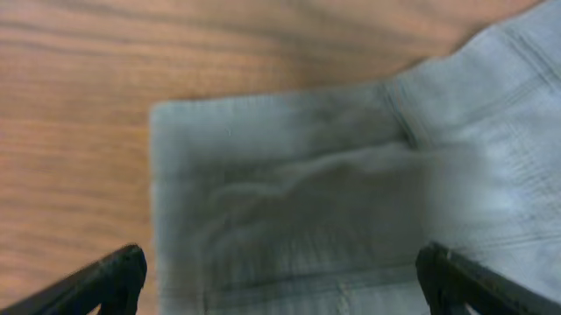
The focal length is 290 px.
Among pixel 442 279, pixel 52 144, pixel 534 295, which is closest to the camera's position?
pixel 534 295

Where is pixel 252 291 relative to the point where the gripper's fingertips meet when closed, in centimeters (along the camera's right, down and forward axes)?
(-1.4, 3.2, 4.4)

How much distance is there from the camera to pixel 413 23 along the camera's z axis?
0.17 m

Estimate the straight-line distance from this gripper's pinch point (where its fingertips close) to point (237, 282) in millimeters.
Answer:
58

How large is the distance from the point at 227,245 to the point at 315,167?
2.41 inches

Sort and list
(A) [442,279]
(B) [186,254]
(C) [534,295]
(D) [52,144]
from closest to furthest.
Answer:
(C) [534,295]
(A) [442,279]
(B) [186,254]
(D) [52,144]

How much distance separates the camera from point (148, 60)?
0.18m

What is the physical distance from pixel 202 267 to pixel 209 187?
0.134 feet

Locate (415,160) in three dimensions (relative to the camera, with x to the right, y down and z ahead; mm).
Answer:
(71, 1, 152)

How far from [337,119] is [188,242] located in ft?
0.34

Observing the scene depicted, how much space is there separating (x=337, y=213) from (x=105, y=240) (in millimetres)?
125

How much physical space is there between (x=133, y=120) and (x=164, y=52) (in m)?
0.05

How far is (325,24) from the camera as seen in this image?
179 mm

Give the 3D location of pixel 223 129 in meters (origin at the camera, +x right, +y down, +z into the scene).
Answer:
(-0.034, -0.016, 0.164)

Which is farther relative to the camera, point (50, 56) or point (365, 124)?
point (50, 56)

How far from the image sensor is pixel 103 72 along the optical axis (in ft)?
0.59

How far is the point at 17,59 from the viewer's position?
189 mm

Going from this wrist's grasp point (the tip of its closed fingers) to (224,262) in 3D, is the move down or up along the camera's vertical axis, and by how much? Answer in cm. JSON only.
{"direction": "down", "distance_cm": 2.0}

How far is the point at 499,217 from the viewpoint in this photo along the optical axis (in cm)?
14.1

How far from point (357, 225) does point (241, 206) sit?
61mm

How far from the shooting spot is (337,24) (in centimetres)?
17.8

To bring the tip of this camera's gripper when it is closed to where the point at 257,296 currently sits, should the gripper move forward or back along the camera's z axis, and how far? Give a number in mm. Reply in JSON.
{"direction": "forward", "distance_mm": 43}

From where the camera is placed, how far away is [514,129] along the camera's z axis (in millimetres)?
152

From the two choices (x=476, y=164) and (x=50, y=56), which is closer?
(x=476, y=164)

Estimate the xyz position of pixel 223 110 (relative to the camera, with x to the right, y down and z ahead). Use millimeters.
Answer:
(-35, -28, 167)

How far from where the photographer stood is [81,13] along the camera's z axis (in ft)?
0.64

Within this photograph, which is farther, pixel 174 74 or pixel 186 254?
pixel 174 74
